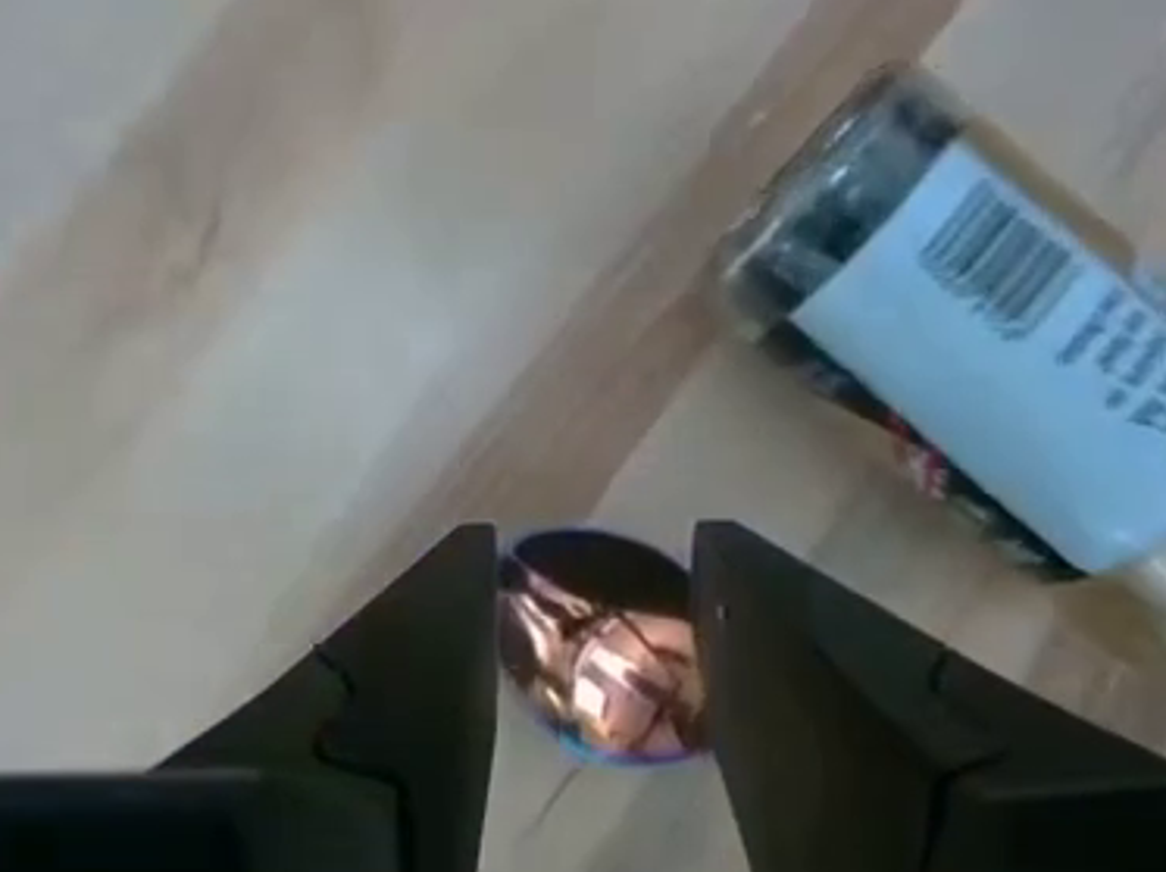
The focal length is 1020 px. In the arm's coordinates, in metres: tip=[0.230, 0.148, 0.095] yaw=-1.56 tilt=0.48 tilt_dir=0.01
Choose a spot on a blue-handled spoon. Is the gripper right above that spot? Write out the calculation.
Blue-handled spoon: pixel (589, 670)
Going straight down, the gripper lands at: (570, 547)
Offset right in the picture ≈ 0.004 m
Offset up in the picture ≈ -0.022 m
Picture right, in the arm's axes = (cos(yaw), sin(yaw)) = (cos(-1.56), sin(-1.56)) = (0.011, -1.000)
Picture up, in the arm's axes = (-sin(yaw), cos(yaw)) = (1.000, 0.011)
Move = offset right × picture right + offset up × picture up = 0.004 × (0.011, -1.000) + (-0.022) × (1.000, 0.011) = (-0.022, -0.004) m
New position = tip + move = (0.230, 0.148) + (-0.022, -0.004) = (0.208, 0.144) m
Distance to move = √((-0.022)² + (-0.004)²) = 0.022 m
Lined up (within 0.02 m)? 0.022 ≥ 0.02, so no
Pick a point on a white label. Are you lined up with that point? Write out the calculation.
White label: pixel (1042, 364)
Going straight down, the gripper lands at: (570, 547)
Offset right in the picture ≈ 0.074 m
Offset up in the picture ≈ 0.030 m
Picture right, in the arm's axes = (cos(yaw), sin(yaw)) = (cos(-1.56), sin(-1.56)) = (0.011, -1.000)
Picture up, in the arm's axes = (-sin(yaw), cos(yaw)) = (1.000, 0.011)
Move = offset right × picture right + offset up × picture up = 0.074 × (0.011, -1.000) + 0.030 × (1.000, 0.011) = (0.031, -0.074) m
New position = tip + move = (0.230, 0.148) + (0.031, -0.074) = (0.261, 0.074) m
Distance to move = √(0.031² + (-0.074)²) = 0.080 m
Lined up (within 0.02 m)? 0.080 ≥ 0.02, so no
